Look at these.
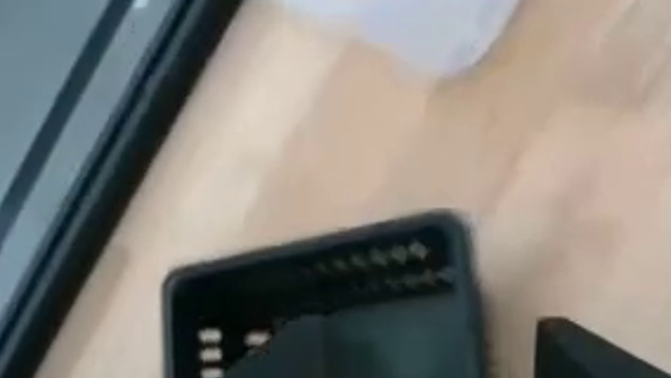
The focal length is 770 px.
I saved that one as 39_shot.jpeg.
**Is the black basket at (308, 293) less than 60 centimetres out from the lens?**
Yes

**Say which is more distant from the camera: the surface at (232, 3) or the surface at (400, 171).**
The surface at (232, 3)

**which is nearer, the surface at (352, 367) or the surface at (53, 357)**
The surface at (352, 367)

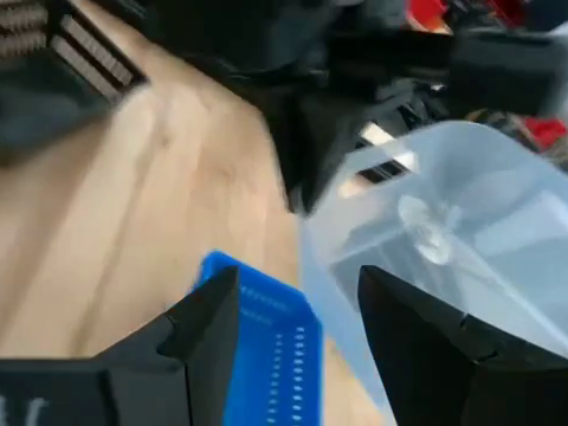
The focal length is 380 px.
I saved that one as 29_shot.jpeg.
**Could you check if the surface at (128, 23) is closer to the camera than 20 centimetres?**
No

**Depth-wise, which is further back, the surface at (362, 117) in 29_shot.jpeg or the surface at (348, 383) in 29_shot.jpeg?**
The surface at (348, 383) in 29_shot.jpeg

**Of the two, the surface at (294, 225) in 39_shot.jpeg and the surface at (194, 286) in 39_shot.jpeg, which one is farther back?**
The surface at (294, 225) in 39_shot.jpeg

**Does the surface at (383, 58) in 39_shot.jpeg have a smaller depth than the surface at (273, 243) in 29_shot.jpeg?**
Yes

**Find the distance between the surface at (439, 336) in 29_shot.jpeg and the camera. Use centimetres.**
6.8 centimetres

